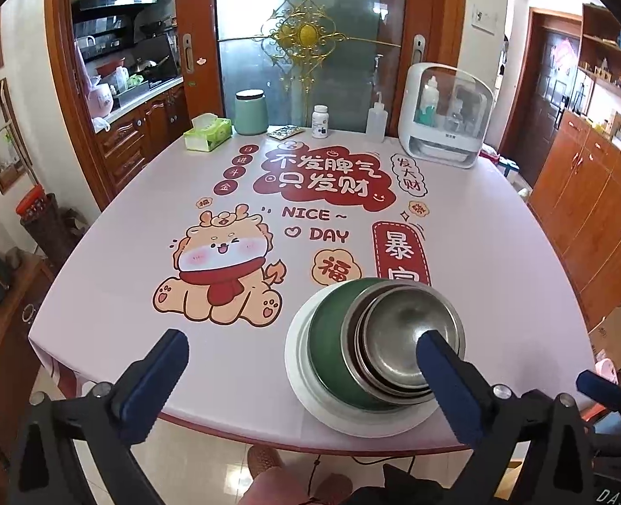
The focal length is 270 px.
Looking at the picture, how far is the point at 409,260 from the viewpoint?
46.4 centimetres

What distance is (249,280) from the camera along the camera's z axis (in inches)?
16.50

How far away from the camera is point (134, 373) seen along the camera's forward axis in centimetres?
7.0

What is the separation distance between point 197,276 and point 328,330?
23.3 centimetres

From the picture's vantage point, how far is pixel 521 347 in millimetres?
337

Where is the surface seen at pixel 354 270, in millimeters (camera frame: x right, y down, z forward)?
(72, 30, 443)

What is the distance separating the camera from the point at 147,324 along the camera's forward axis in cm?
35.0

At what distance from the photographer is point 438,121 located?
0.663 m

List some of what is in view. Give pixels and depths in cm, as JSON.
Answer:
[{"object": "green canister", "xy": [250, 112], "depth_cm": 75.5}, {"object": "white sterilizer box", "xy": [443, 119], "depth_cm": 65.9}, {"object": "squeeze bottle", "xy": [375, 121], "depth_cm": 75.7}, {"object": "pink table", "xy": [124, 309], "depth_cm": 36.2}, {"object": "tissue box", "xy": [207, 133], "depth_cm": 70.1}, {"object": "white plate", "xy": [301, 380], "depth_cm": 29.8}]

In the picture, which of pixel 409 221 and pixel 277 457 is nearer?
pixel 409 221

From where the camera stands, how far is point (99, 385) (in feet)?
0.196

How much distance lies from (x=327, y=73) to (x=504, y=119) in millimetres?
2995

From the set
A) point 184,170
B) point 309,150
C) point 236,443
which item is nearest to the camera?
point 184,170

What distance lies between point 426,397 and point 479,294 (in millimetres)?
255

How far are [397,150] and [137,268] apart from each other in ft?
2.528

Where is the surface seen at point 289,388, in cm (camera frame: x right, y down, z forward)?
(-2.4, 16.8, 30.8)

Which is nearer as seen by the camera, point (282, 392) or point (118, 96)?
point (282, 392)

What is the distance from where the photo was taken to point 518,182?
7.548ft
